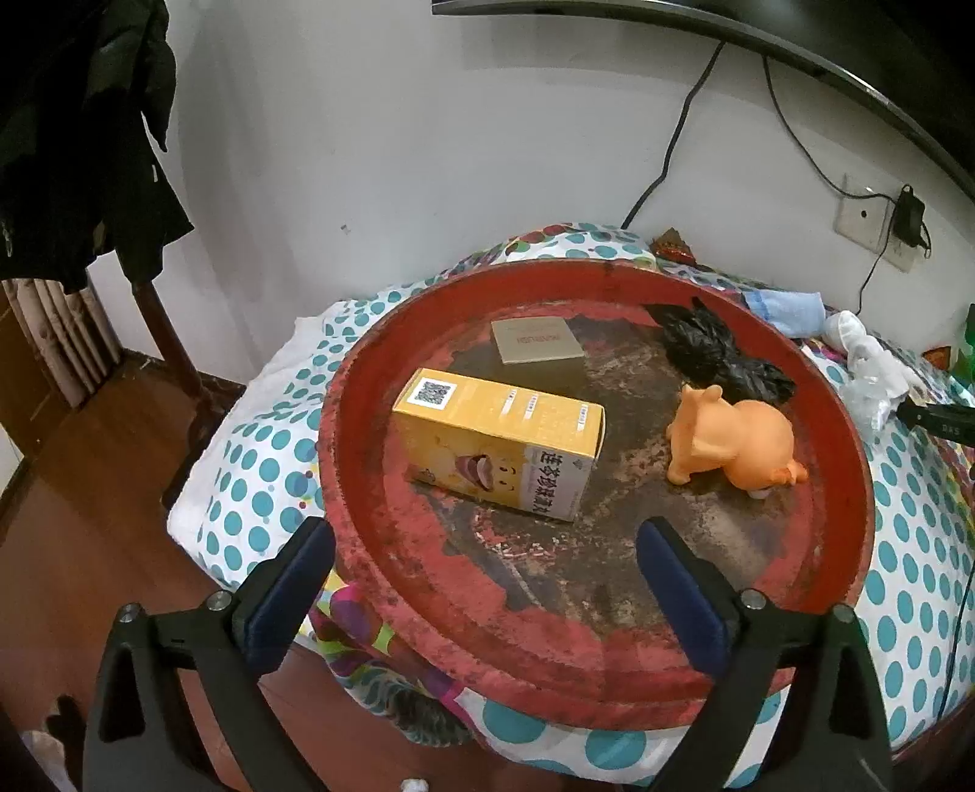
Judging from the image, the yellow box at (523,449) is about 0.085 m long.
In the real scene, the yellow box at (523,449) and the plastic bag at (699,342) are separated by 0.163 m, point to point.
